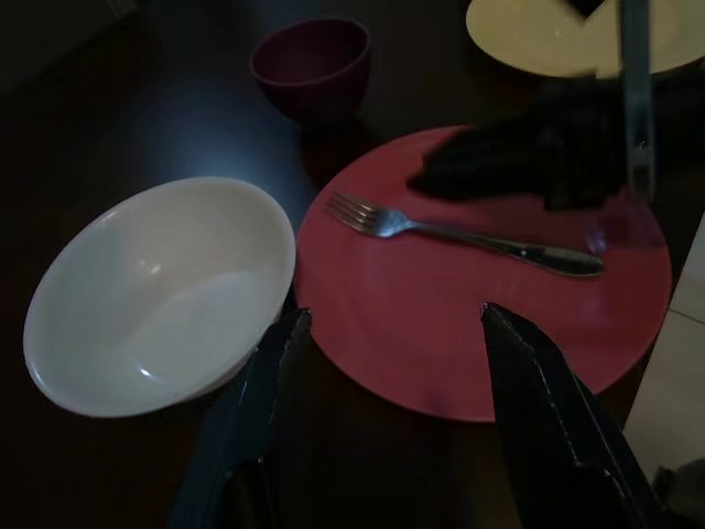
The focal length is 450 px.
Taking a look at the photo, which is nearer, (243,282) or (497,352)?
(497,352)

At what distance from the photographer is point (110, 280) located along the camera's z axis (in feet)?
0.931

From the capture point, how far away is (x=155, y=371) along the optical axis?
10.00 inches

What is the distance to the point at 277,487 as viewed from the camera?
0.226ft

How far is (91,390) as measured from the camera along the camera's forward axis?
0.222 m

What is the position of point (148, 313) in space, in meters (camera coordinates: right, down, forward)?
(-0.131, 0.031, 0.281)

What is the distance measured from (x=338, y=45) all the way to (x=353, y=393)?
0.281 m

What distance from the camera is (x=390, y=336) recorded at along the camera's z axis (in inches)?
9.70

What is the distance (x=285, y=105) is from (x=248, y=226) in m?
0.110

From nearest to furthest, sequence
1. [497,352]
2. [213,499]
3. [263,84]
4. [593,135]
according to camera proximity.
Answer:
[213,499] < [497,352] < [593,135] < [263,84]

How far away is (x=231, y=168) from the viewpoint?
14.48 inches

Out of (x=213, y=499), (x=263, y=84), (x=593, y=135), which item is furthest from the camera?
(x=263, y=84)

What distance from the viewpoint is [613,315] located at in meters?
0.230

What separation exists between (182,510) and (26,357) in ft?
0.754

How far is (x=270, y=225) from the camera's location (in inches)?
10.52

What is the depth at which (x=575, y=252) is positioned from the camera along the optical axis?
0.256 m

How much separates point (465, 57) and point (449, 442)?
13.09 inches

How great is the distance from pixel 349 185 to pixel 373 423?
0.159 m

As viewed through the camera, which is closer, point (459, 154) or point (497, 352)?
point (497, 352)

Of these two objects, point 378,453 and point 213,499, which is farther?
point 378,453

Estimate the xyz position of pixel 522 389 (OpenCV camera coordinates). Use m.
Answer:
(0.030, 0.023, 0.083)

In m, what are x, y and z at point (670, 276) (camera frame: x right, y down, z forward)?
(0.162, 0.007, 0.231)

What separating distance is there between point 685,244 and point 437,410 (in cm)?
17.2
